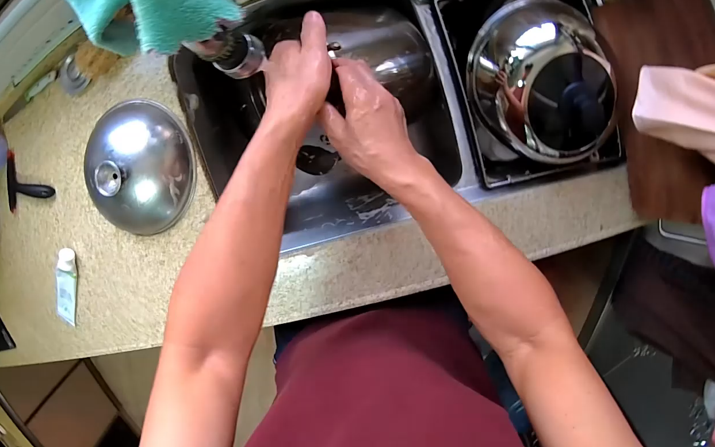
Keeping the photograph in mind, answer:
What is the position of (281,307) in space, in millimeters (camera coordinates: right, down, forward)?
(-122, 134, 553)

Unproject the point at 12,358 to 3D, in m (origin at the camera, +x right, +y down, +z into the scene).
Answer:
(-1.047, 0.387, 0.632)

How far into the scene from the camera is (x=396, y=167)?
332mm

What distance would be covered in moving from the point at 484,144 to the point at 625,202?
0.28 metres

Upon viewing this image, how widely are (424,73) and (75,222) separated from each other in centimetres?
66.3

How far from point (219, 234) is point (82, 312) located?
0.57m

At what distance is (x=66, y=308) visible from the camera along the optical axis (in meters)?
0.56

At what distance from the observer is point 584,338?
674 millimetres

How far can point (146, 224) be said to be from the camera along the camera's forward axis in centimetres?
50.0

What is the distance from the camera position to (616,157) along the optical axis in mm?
486

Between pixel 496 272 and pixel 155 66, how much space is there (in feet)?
1.72

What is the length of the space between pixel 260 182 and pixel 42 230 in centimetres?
59.6

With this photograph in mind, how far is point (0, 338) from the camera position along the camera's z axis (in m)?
0.60

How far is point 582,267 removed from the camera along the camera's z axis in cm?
93.3

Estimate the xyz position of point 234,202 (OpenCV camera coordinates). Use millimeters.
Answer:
(-102, -19, 287)

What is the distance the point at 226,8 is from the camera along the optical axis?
0.15m

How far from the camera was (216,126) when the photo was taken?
0.54 metres

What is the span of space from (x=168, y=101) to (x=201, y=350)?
378 millimetres
